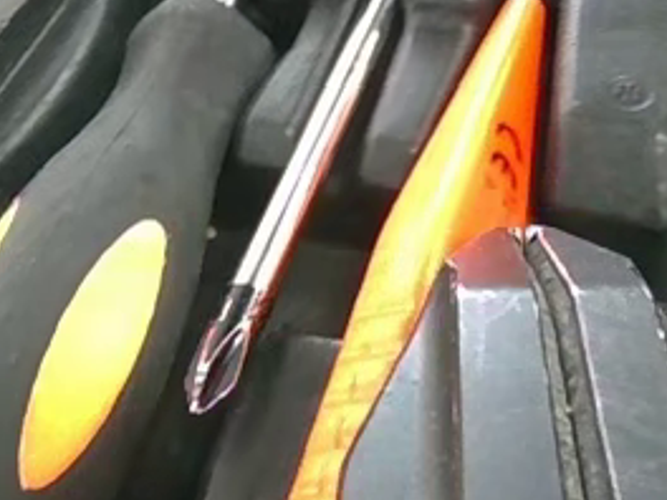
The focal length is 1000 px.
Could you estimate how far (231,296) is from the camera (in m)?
0.105

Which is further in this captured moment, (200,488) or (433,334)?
(200,488)

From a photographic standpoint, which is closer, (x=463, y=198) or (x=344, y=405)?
(x=344, y=405)

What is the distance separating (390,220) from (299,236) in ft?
0.035

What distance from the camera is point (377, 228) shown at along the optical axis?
121mm

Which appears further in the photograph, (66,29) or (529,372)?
(66,29)

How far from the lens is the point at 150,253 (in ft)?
0.350

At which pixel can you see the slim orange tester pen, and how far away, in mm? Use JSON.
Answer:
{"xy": [456, 178], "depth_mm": 110}

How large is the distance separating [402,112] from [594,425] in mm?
66

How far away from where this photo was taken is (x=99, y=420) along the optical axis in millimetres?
97

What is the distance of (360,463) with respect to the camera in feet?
0.211

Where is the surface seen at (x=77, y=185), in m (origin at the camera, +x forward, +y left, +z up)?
(0.109, 0.027, 0.007)

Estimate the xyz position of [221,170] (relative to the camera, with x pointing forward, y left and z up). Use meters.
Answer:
(0.123, 0.013, 0.010)

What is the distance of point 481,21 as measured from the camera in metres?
0.131

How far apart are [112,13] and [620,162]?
0.069m

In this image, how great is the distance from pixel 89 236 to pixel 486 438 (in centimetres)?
5.7

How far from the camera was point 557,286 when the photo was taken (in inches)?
3.16

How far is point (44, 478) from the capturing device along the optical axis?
9.3 cm
